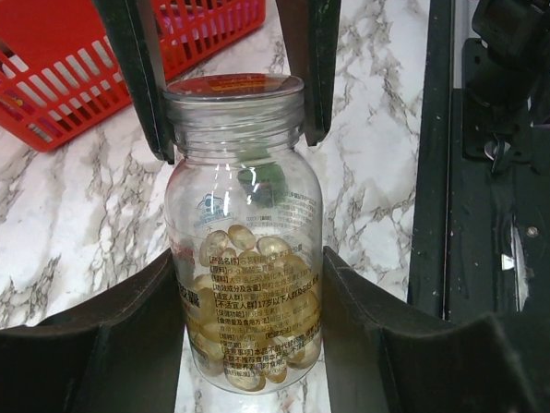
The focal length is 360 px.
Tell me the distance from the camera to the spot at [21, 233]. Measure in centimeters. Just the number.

42.4

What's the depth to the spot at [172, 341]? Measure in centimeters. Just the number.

11.4

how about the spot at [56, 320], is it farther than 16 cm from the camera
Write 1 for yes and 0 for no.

0

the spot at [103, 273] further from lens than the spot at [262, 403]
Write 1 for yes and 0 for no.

1

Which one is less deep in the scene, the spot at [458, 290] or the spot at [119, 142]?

spot at [458, 290]

